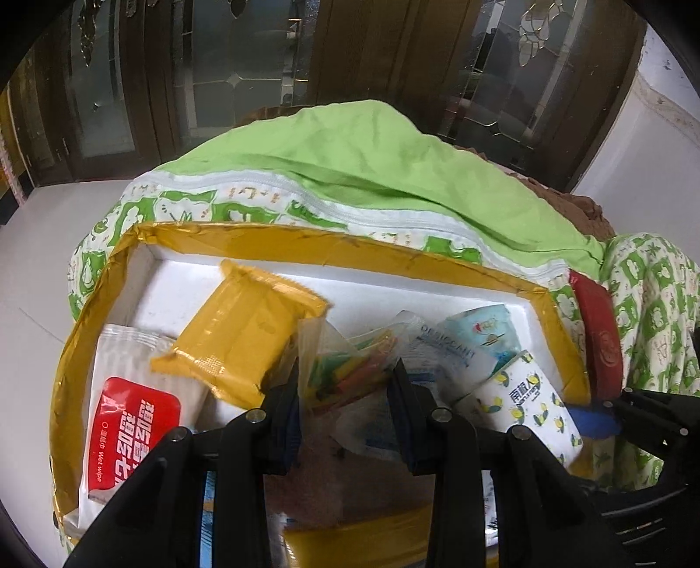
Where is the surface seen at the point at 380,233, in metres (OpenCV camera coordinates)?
(0.022, -0.041, 0.179)

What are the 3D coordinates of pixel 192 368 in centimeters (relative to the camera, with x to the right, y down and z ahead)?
(-6.5, 3.1, 9.5)

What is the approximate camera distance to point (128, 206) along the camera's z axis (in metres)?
0.146

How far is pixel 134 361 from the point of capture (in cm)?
9.5

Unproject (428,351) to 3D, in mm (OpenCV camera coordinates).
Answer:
(42, 30, 137)

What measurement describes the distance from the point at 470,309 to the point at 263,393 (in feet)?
0.478

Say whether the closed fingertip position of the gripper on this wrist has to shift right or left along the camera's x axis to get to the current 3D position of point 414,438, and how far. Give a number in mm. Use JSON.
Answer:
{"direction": "right", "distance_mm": 19}

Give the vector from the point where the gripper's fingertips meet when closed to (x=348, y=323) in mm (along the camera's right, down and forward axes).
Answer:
(0, -18, 26)

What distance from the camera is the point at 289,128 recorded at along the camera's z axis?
19.2 centimetres

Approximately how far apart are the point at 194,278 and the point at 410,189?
15.2cm

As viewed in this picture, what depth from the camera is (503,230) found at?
21.0cm

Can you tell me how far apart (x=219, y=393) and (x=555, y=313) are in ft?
0.704

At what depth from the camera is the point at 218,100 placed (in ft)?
2.187

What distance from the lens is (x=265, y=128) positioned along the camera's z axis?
19.2 cm

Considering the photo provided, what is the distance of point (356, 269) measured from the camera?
159mm

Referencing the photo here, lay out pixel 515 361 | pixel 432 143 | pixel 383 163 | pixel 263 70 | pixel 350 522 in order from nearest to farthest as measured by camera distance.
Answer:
pixel 350 522 → pixel 515 361 → pixel 383 163 → pixel 432 143 → pixel 263 70

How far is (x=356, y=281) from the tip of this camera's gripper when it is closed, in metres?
0.056

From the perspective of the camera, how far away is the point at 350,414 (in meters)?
0.114

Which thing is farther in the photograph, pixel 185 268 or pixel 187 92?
pixel 187 92

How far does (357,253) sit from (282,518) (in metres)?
0.140

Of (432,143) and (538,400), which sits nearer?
(538,400)

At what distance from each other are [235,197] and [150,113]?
108.4 centimetres

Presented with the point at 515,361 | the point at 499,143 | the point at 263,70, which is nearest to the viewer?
the point at 515,361

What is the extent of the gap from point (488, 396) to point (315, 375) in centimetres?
8.4

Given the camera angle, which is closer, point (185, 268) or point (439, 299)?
point (185, 268)

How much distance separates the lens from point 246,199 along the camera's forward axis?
14.9 cm

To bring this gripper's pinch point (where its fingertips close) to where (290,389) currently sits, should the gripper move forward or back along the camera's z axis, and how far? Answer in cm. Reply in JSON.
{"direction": "back", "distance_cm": 4.2}
